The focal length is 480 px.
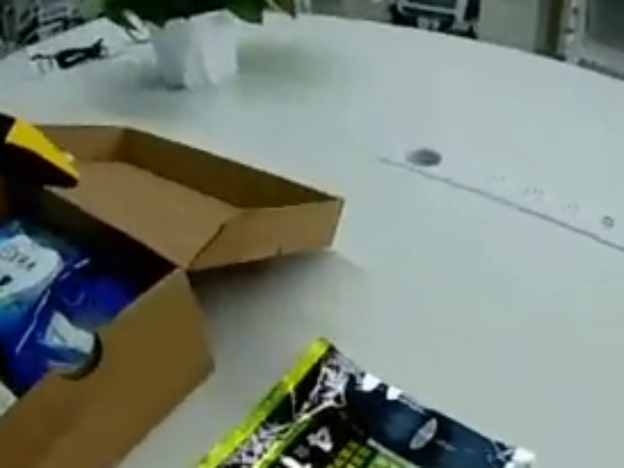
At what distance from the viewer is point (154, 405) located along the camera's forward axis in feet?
0.891

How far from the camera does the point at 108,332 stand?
22.7cm

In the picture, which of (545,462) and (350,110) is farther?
(350,110)

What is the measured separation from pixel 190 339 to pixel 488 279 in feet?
0.764

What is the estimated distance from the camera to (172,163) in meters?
0.486

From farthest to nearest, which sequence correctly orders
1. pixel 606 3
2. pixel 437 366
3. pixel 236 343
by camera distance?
pixel 606 3 → pixel 236 343 → pixel 437 366

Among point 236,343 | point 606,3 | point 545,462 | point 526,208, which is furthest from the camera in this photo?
point 606,3

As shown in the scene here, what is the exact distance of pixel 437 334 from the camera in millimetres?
327

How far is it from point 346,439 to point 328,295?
0.413 ft

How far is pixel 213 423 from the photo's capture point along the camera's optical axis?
0.922 ft

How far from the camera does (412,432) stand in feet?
0.862

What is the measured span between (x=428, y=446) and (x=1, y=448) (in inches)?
9.17

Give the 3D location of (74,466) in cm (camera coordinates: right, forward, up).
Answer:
(-13.6, 22.4, -12.7)

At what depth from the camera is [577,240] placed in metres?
0.401

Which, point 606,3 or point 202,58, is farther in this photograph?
point 606,3

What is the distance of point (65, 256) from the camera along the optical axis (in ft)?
1.144

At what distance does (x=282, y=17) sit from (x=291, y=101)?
0.672 metres

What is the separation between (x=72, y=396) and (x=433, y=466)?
0.200m

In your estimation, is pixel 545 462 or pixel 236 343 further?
pixel 236 343

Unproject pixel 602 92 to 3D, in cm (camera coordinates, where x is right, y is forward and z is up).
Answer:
(51.3, 72.9, 26.9)

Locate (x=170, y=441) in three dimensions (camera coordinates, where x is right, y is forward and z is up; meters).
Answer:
(-0.090, 0.271, -0.127)

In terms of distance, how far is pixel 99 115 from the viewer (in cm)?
73.6

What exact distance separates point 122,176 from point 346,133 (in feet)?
0.895
